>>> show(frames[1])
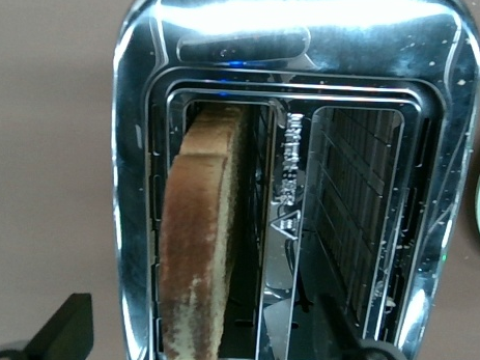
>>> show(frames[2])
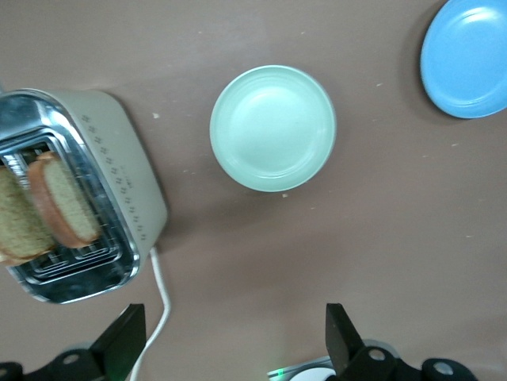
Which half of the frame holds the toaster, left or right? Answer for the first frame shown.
Right
